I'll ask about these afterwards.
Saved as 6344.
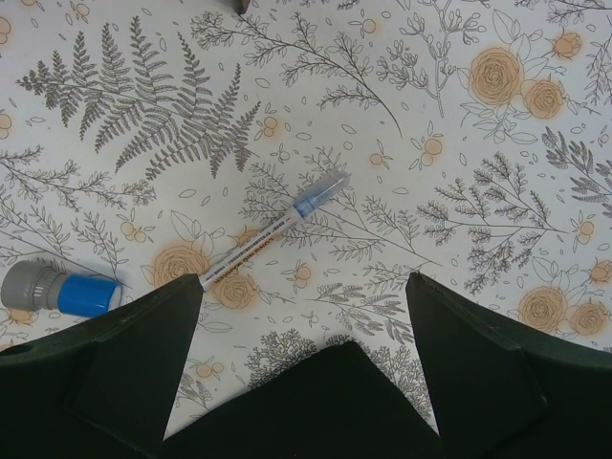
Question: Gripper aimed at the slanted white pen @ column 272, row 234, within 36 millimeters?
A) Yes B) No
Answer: B) No

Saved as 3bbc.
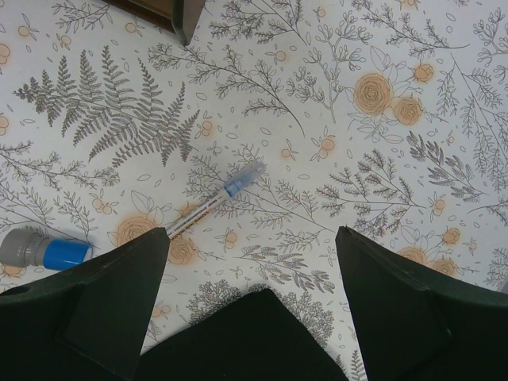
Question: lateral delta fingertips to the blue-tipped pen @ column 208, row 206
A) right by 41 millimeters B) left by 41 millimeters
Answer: B) left by 41 millimeters

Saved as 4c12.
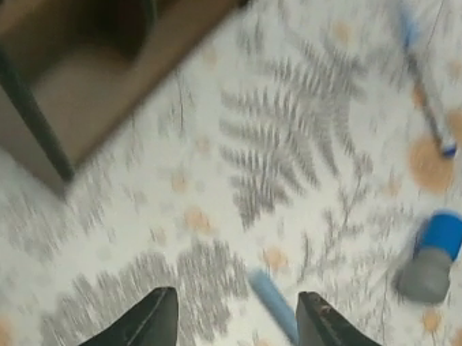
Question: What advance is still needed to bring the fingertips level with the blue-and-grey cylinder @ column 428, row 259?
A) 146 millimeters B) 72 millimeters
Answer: A) 146 millimeters

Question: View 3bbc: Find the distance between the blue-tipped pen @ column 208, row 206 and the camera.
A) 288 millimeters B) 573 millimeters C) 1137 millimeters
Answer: A) 288 millimeters

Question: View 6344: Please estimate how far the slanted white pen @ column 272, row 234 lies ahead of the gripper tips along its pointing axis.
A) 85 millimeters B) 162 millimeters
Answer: A) 85 millimeters

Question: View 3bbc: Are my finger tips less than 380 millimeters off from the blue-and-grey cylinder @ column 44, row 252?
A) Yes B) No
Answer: A) Yes

